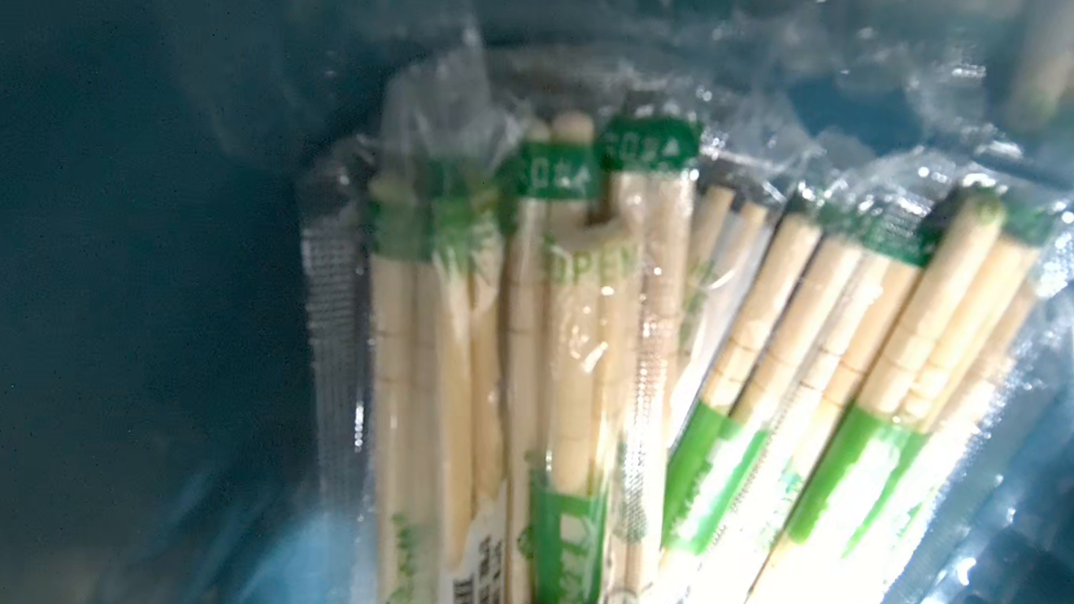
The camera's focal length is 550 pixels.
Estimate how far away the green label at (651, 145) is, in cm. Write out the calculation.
Actual span ≈ 1.2 cm
Edges: (597, 144), (698, 146)
Span in the image = √((698 − 597)² + (146 − 144)²) = 101 px
Distance from the camera = focal length × actual span / span in the image = 550 × 1.2 / 101 = 6.5 cm
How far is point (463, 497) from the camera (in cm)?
7.4
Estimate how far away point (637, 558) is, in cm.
8.9
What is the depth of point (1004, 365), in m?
0.09
